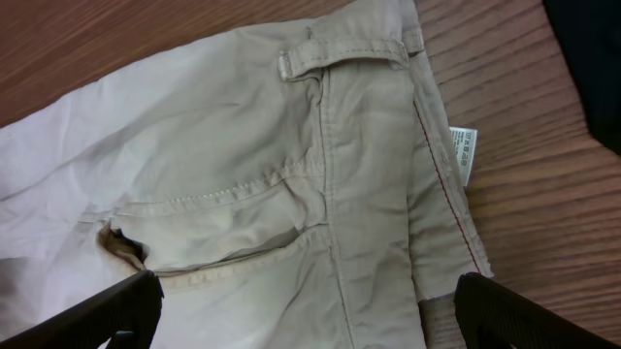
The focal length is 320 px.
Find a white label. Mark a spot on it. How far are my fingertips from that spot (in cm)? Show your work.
Where the fingertips would meet: pixel (307, 288), depth: about 9.5 cm
White label: pixel (462, 150), depth: about 19.9 cm
Ahead = object depth - fingertip depth = 19.9 - 9.5 = 10.4 cm
Right of the fingertips: about 9.8 cm
Down from the fingertips: about -4.9 cm
Total distance = sqrt(ahead^2 + right^2 + down^2) = sqrt(10.4^2 + 9.8^2 + (-4.9)^2) = 15.1 cm
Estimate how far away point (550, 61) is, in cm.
18.1
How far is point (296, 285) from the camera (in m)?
0.209
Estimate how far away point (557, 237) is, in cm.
18.7
